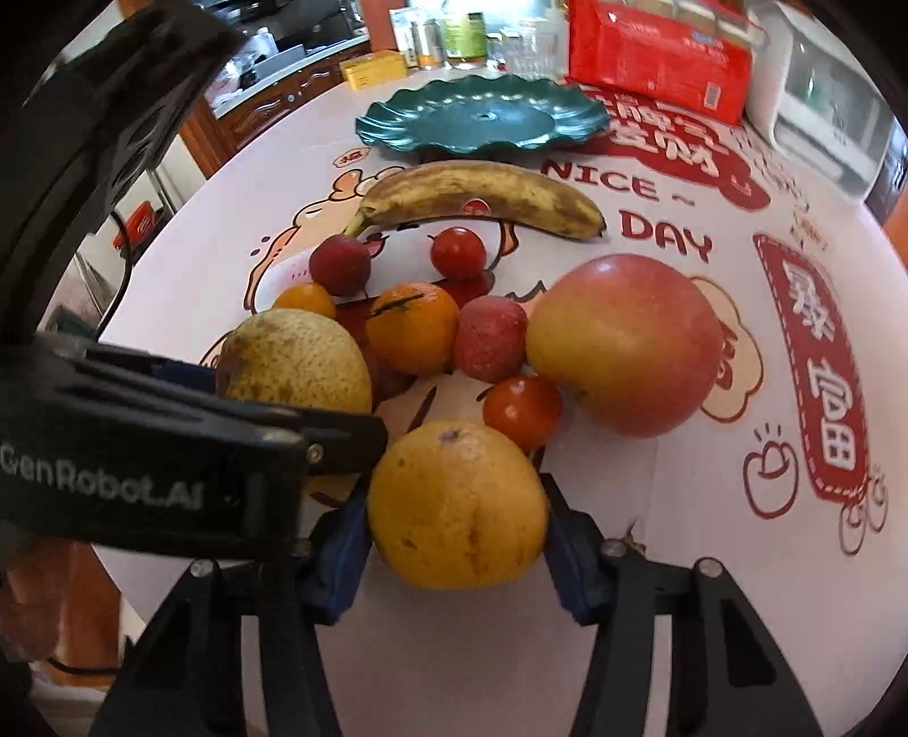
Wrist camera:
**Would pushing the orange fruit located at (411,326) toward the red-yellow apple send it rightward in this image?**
yes

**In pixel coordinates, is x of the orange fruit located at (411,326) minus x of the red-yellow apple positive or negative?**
negative

